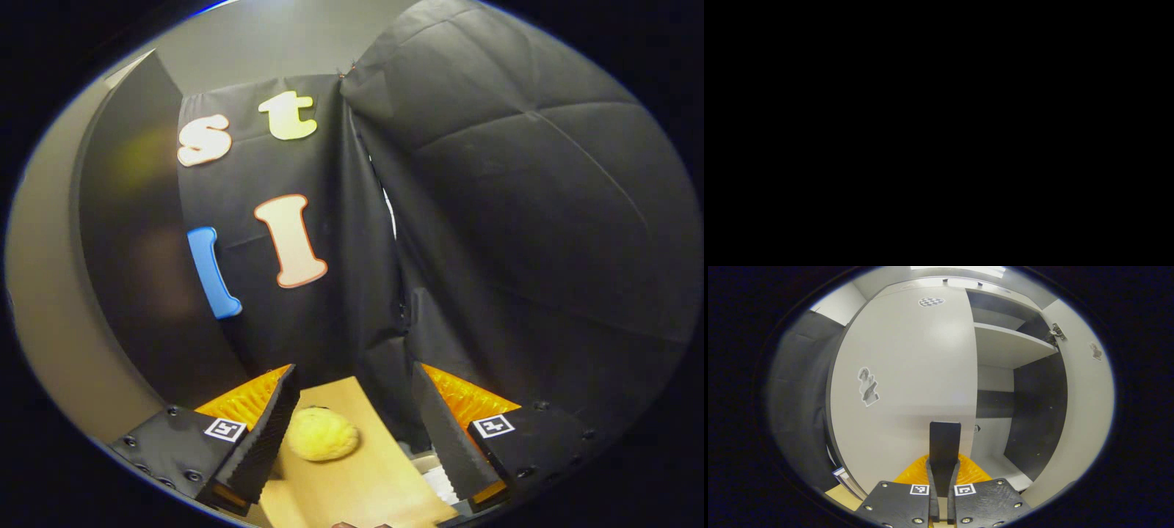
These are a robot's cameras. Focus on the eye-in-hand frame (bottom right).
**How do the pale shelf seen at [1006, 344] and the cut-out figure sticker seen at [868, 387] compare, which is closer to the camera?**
The cut-out figure sticker.

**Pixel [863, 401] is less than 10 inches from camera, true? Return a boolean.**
True

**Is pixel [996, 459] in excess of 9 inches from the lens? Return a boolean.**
True

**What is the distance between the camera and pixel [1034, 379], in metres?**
0.280 metres.

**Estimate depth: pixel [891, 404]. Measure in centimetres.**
15.1 centimetres.

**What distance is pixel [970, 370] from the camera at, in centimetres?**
15.0 centimetres.

